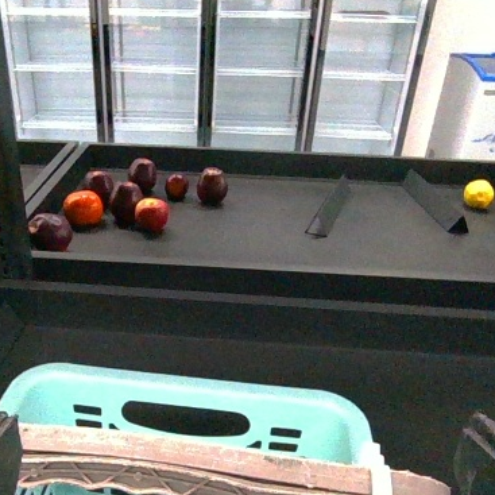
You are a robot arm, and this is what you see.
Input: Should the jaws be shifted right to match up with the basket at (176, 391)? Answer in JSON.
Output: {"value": false}
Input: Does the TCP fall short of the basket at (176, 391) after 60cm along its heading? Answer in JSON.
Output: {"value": false}
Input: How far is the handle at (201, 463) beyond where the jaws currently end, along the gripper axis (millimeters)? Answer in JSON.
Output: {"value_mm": 89}
